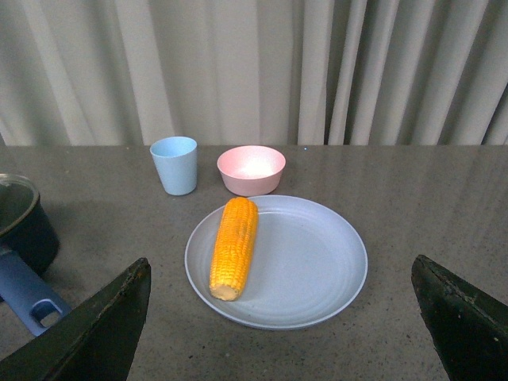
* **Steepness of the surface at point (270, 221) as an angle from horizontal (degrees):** 7
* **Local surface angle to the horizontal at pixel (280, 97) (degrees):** 87
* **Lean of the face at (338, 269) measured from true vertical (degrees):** 73
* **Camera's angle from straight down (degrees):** 57
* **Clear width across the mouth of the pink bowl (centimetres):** 11
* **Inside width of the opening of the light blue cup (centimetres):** 7
